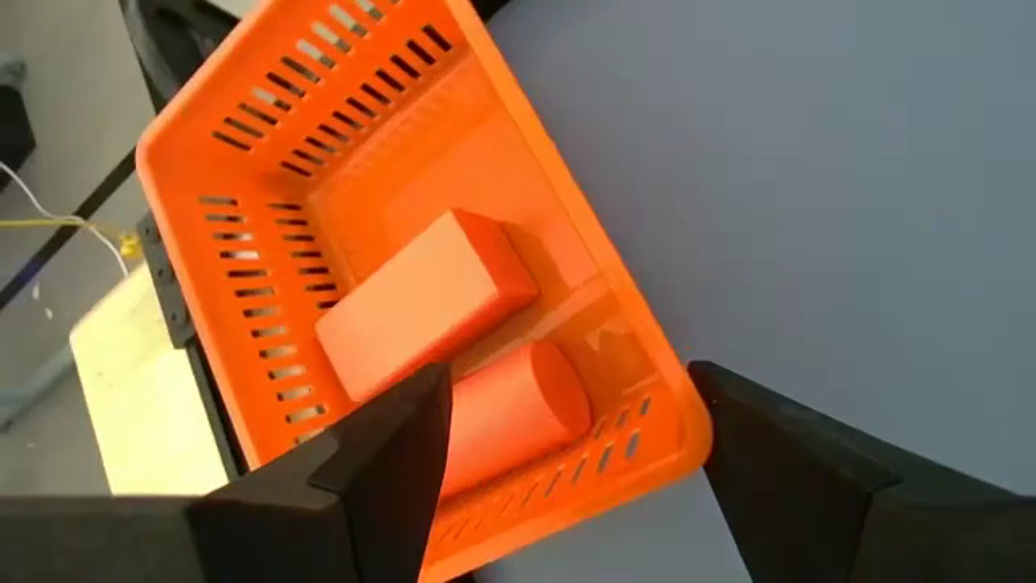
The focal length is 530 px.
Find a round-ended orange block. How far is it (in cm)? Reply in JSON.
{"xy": [520, 402], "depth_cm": 14.1}
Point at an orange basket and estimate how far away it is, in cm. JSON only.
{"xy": [350, 123], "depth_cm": 18.8}
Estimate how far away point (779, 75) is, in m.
0.142
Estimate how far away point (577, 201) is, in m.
0.102
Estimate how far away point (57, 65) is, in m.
1.857
